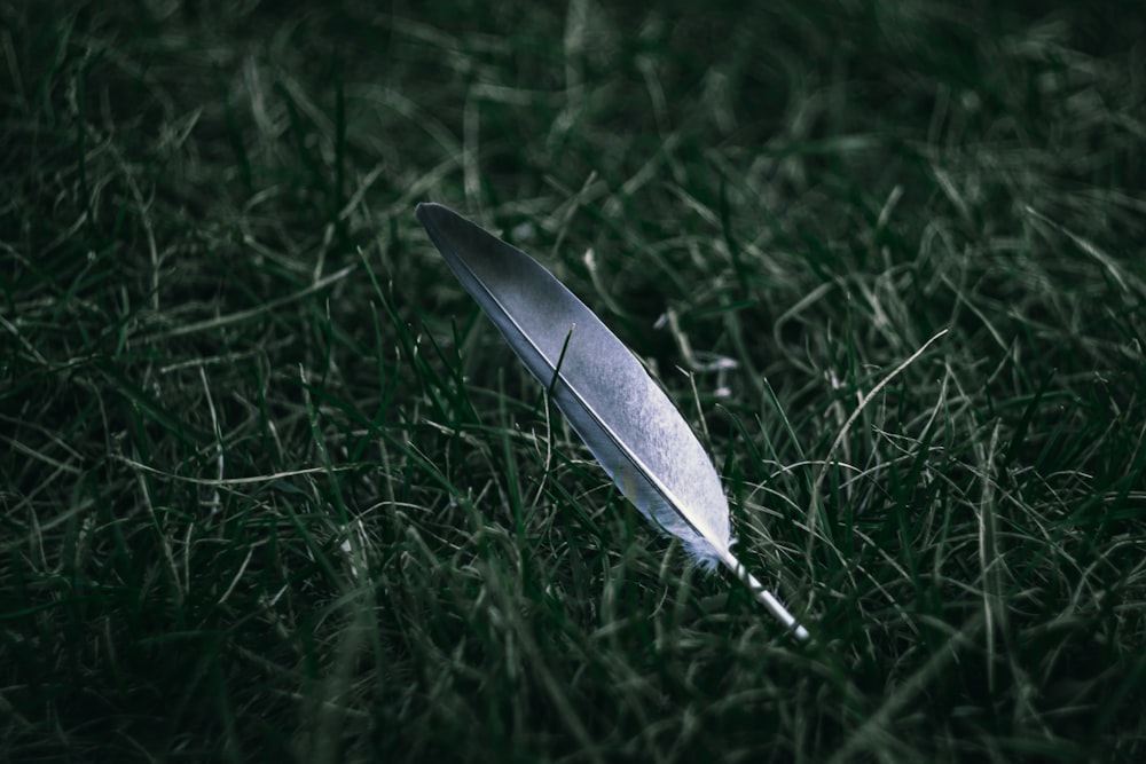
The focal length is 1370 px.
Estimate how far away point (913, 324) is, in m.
0.380
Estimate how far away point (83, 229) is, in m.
0.391
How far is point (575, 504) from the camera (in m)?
0.325
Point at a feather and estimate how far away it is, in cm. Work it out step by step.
Pixel: (597, 392)
Opposite edges: (429, 203), (803, 636)
Apparent span = √((803 − 429)² + (636 − 203)²) = 572 px
Physical span ≈ 13.5 cm
Depth = focal length × physical span ÷ apparent span = 1370 × 13.5 ÷ 572 = 32.3 cm
